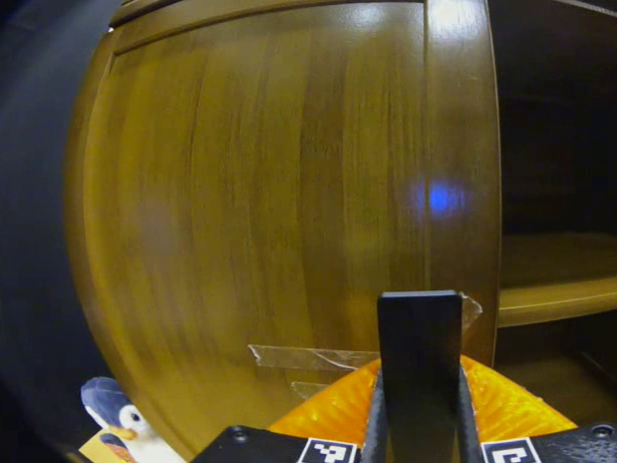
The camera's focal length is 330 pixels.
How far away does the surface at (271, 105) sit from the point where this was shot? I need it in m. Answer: About 0.134 metres.
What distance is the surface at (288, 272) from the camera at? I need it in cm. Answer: About 14.4 centimetres.
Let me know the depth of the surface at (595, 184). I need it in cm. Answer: About 30.7 centimetres.
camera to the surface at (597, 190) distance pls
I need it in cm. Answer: About 30.4 centimetres.
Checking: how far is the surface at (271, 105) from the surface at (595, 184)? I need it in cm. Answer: About 44.9 centimetres.
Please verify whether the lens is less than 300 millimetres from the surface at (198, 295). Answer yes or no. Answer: Yes.
